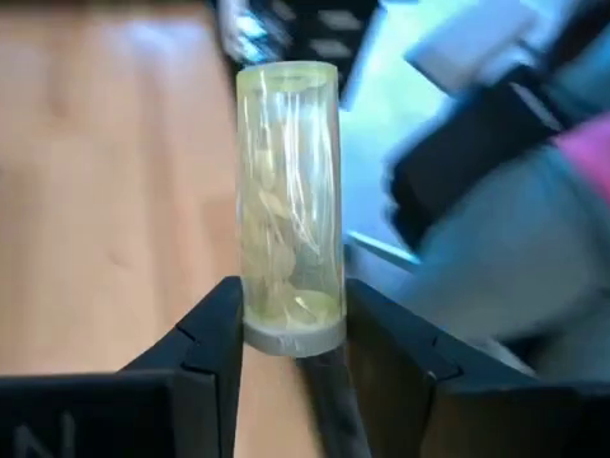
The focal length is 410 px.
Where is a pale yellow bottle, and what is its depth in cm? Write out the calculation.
Position in the image: (287, 89)
Opposite edges: (285, 63), (294, 357)
Apparent span = √((294 − 285)² + (357 − 63)²) = 294 px
True span ≈ 6.5 cm
Depth = focal length × true span / apparent span = 410 × 6.5 / 294 = 9.1 cm
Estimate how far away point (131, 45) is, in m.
0.469
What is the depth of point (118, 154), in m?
0.388
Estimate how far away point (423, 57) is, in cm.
60.8
